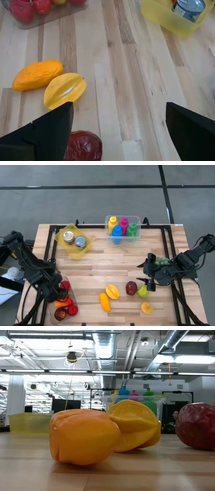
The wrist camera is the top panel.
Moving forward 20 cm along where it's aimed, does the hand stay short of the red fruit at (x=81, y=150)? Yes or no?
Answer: No.
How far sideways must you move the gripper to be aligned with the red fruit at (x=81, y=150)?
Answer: Left: 48 mm.
